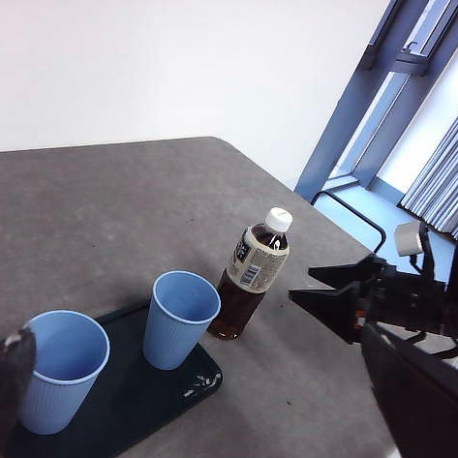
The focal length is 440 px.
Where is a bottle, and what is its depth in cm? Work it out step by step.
Pixel: (262, 249)
Edge pixels: (231, 263), (270, 284)
Apparent span = √((270 - 231)² + (284 - 263)²) = 44 px
Real span ≈ 6.0 cm
Depth = focal length × real span / apparent span = 440 × 6.0 / 44 = 60.0 cm
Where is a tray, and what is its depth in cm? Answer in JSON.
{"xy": [136, 397], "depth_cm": 51.9}
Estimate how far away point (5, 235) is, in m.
0.66
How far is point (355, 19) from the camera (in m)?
1.40
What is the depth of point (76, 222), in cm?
74.6
